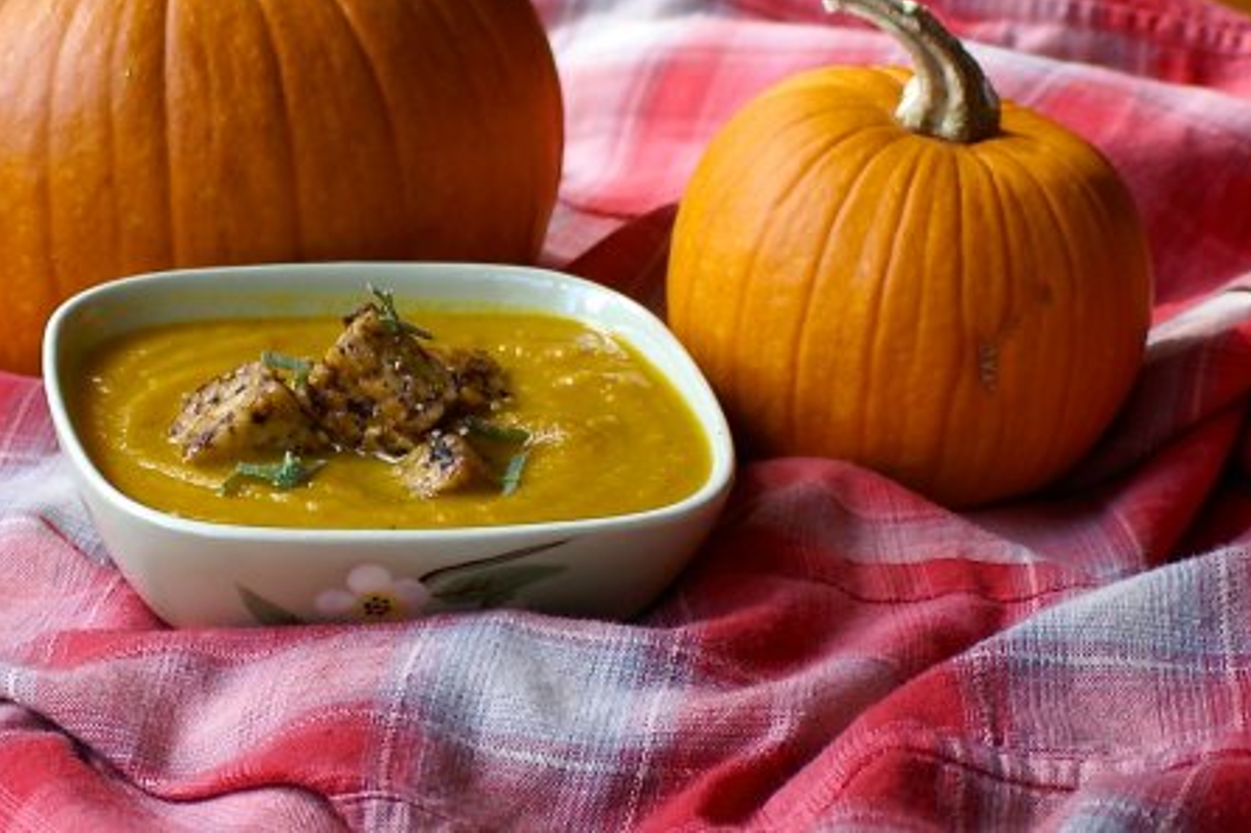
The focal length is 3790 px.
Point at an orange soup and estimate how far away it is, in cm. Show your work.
Position in the image: (542, 424)
Edges: (77, 419), (705, 436)
Span in the image = √((705 − 77)² + (436 − 419)²) = 628 px
Physical span ≈ 14.3 cm
Depth = focal length × physical span ÷ span in the image = 3790 × 14.3 ÷ 628 = 86.3 cm
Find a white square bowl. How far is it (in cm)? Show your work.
Position in the image: (363, 553)
Edges: (54, 424), (722, 503)
Span in the image = √((722 − 54)² + (503 − 424)²) = 673 px
Physical span ≈ 14.4 cm
Depth = focal length × physical span ÷ span in the image = 3790 × 14.4 ÷ 673 = 81.1 cm
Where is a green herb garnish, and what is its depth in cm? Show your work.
Position in the image: (276, 472)
Edges: (222, 483), (326, 461)
Span in the image = √((326 − 222)² + (483 − 461)²) = 106 px
Physical span ≈ 2.3 cm
Depth = focal length × physical span ÷ span in the image = 3790 × 2.3 ÷ 106 = 82.2 cm
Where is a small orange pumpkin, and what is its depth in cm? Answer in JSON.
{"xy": [189, 79], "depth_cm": 95.9}
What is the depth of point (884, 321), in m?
0.88
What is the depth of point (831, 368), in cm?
89.0
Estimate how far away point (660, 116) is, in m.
1.16
